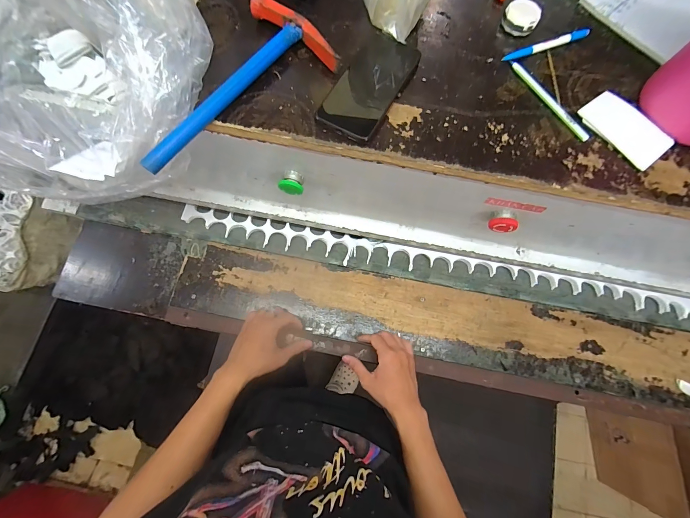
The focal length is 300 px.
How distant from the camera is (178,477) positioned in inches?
14.81

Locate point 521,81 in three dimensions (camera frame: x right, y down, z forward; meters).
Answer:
(0.236, -0.238, 0.405)

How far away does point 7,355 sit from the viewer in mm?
1435

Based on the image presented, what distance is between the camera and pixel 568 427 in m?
1.423

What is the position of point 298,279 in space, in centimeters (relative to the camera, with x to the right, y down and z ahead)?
(-9.5, 4.1, 61.1)

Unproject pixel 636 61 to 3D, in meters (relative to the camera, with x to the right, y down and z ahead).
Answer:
(0.403, -0.273, 0.418)

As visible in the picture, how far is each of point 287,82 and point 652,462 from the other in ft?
5.629

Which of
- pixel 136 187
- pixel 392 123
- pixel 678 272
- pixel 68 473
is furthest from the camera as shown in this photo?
pixel 68 473

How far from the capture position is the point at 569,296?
59.7 centimetres

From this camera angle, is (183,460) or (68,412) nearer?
(183,460)

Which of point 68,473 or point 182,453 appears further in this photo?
point 68,473

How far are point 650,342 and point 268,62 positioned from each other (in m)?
0.833

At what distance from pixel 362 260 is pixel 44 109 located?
0.522 m

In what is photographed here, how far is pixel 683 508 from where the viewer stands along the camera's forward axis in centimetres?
100.1

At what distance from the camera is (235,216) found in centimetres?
63.9

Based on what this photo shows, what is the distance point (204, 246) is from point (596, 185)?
662mm

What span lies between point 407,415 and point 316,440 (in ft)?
0.475

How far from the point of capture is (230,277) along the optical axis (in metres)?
0.610

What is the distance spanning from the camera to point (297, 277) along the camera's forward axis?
0.612 meters

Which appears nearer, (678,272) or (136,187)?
(136,187)

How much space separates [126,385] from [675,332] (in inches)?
77.99

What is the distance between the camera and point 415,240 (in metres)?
0.573

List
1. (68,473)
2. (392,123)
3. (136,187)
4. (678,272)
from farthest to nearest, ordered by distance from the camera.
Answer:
(68,473) > (678,272) > (136,187) > (392,123)
